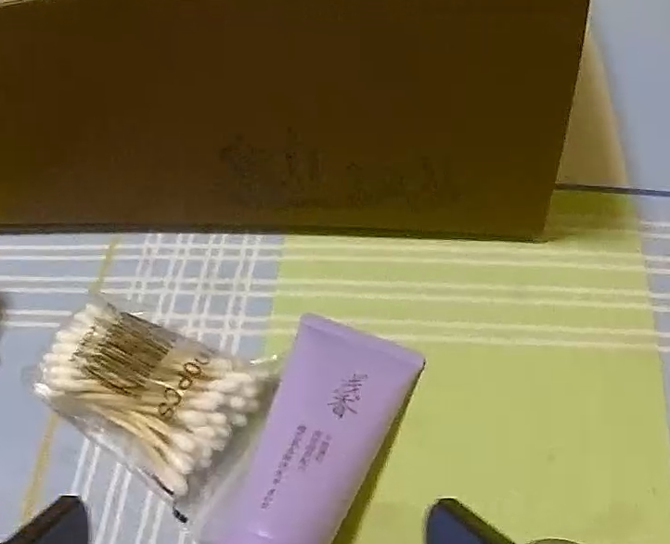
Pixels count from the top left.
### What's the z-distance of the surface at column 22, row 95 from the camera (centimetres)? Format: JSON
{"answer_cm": 22.7}

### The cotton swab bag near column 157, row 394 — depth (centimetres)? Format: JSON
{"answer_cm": 21.7}

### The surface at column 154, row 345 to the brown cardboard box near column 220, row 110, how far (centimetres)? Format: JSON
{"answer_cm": 8.2}

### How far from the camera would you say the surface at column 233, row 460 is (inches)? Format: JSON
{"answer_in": 8.7}

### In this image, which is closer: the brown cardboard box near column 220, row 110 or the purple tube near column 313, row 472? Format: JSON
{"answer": "purple tube"}

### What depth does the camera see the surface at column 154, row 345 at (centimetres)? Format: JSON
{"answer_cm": 22.0}

